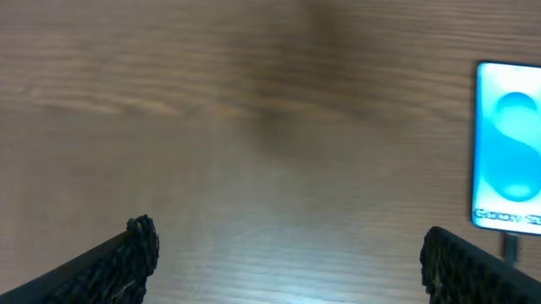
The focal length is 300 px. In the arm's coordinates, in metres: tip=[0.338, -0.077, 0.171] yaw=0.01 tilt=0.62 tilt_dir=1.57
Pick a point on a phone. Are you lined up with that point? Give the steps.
Phone: at (517, 136)
Going straight down, the gripper lands at: (285, 209)
Offset right in the picture: about 0.216 m
Offset up in the picture: about 0.070 m
Picture right, in the arm's axes = (cos(yaw), sin(yaw)) = (cos(0.01), sin(0.01)) = (1.000, 0.010)
Picture up, in the arm's axes = (-sin(yaw), cos(yaw)) = (-0.010, 1.000)
Move = offset right * picture right + offset up * picture up = 0.216 * (1.000, 0.010) + 0.070 * (-0.010, 1.000) = (0.215, 0.072) m
Target = tip + move = (0.338, -0.077) + (0.215, 0.072) = (0.553, -0.005) m
Length of the move = sqrt(0.215^2 + 0.072^2) = 0.227 m
Lined up (within 0.02 m)? 0.227 >= 0.02, so no
